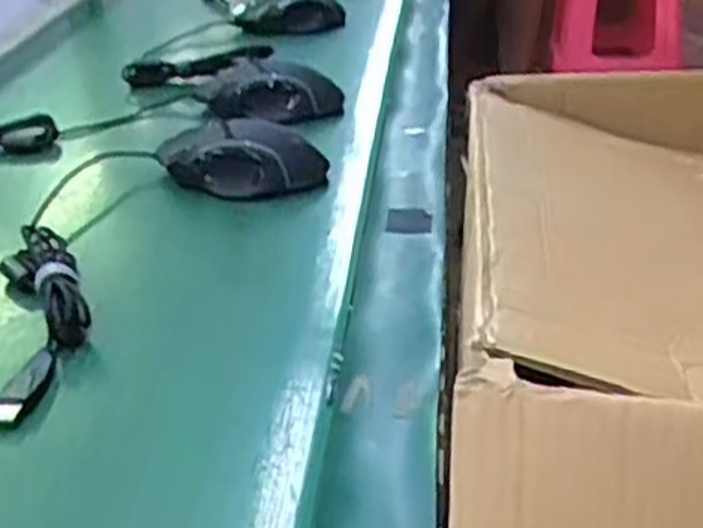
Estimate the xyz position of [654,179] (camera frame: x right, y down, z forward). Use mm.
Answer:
(216, -60, 692)

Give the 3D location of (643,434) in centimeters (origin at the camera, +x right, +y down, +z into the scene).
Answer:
(10.7, 6.2, 35.4)

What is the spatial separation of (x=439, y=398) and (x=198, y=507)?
0.125 m

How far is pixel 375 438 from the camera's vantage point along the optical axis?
436 mm

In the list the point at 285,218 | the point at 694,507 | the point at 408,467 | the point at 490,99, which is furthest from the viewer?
the point at 490,99

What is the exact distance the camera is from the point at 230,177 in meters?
0.661

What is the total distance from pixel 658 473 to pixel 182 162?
414 mm

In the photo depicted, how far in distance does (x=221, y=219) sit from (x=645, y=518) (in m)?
0.359

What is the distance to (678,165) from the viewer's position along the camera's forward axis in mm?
674

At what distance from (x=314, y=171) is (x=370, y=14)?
52.7cm

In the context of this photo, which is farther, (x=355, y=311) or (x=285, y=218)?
(x=285, y=218)

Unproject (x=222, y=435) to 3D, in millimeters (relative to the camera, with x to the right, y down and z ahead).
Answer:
(-58, 78, 448)

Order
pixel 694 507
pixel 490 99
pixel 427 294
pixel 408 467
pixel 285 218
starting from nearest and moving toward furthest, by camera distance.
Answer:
pixel 694 507 → pixel 408 467 → pixel 427 294 → pixel 285 218 → pixel 490 99

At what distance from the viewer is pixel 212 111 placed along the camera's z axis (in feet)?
2.597

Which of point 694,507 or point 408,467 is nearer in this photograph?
point 694,507

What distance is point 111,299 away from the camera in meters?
0.548

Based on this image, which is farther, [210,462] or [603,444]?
[210,462]

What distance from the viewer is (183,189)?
0.669 metres

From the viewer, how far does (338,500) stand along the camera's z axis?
0.395 metres

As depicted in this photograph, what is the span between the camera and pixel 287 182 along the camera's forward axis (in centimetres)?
65.7

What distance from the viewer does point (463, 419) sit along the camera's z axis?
0.371m

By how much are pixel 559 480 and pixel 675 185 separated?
0.375 meters

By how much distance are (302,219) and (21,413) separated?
0.223m
